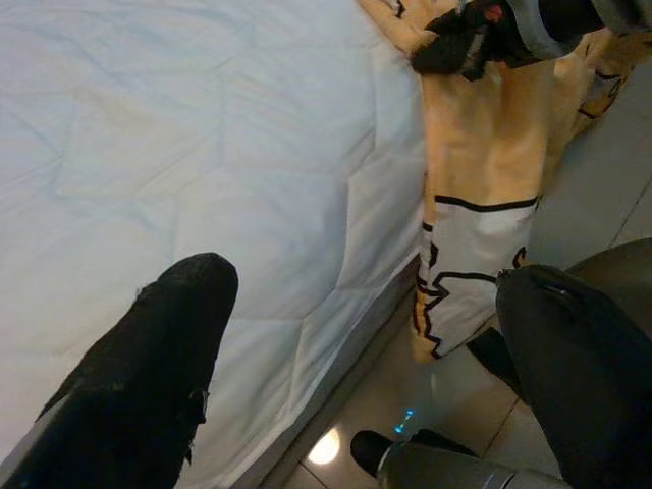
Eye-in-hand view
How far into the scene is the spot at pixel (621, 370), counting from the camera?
That's 0.065 m.
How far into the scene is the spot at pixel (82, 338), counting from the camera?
That's 0.261 m.
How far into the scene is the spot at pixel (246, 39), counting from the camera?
That's 0.341 m.
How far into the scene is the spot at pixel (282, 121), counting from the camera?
That's 0.311 m.
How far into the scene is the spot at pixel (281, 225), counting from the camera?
That's 0.292 m.
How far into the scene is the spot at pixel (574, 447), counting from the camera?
That's 0.071 m.
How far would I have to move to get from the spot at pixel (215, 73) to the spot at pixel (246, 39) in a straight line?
0.041 m or so.
